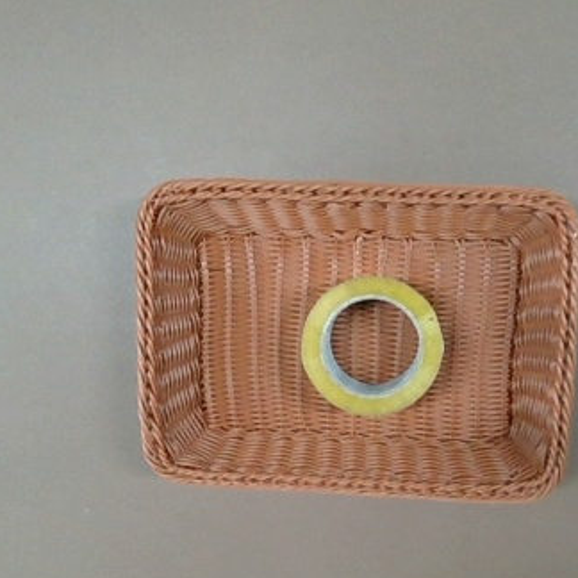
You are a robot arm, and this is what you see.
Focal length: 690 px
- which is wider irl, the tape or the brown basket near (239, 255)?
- the brown basket
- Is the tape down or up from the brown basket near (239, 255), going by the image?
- down
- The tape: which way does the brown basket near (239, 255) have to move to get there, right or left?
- right
